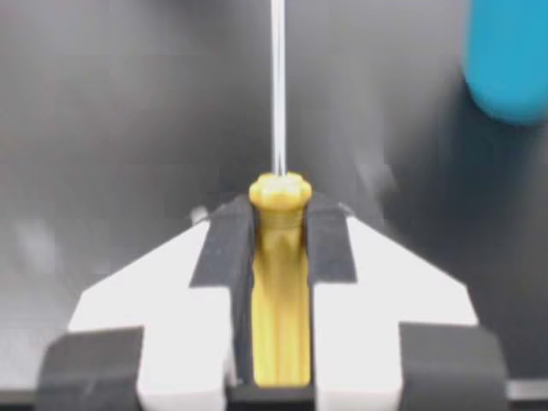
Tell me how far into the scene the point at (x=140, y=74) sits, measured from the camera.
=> It's about 0.398 metres away.
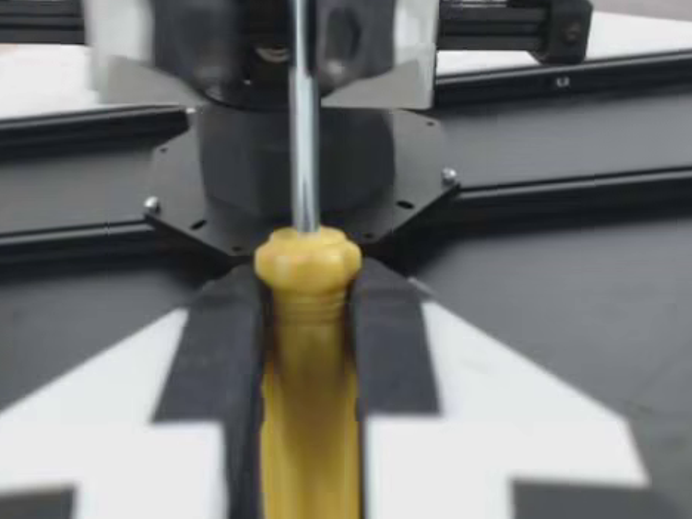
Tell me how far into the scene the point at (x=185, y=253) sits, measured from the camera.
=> It's about 0.602 metres away.
